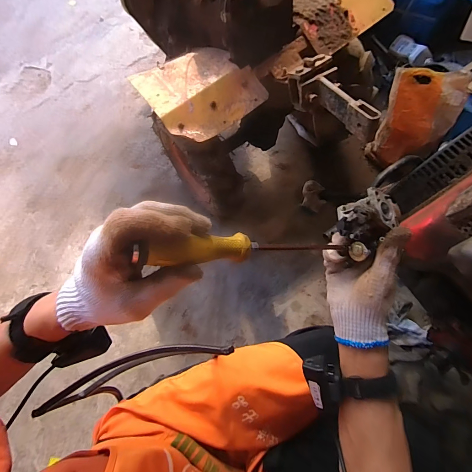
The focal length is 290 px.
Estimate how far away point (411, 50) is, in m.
1.21
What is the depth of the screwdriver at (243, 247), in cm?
28.6
